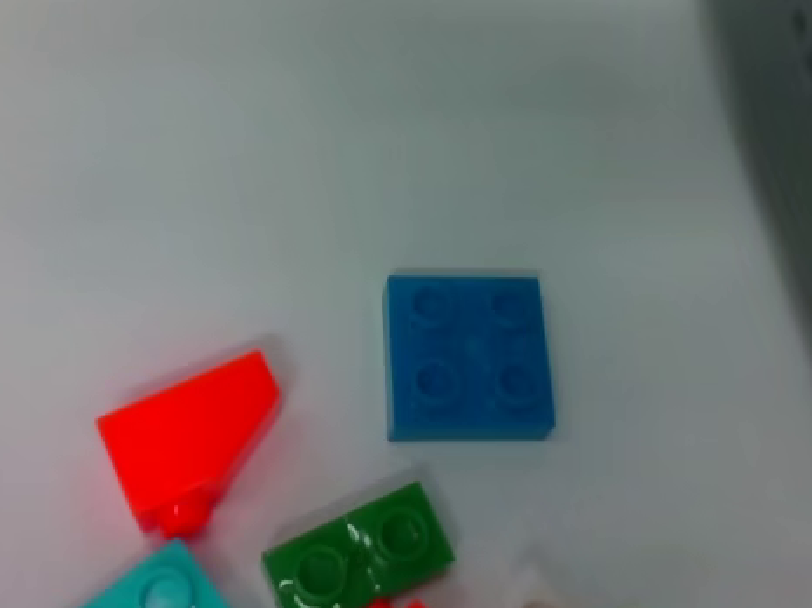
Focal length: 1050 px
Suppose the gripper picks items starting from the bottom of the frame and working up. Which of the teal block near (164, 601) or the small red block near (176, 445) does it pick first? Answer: the teal block
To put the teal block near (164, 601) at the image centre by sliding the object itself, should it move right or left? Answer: right
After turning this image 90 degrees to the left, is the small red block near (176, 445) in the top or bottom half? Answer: bottom
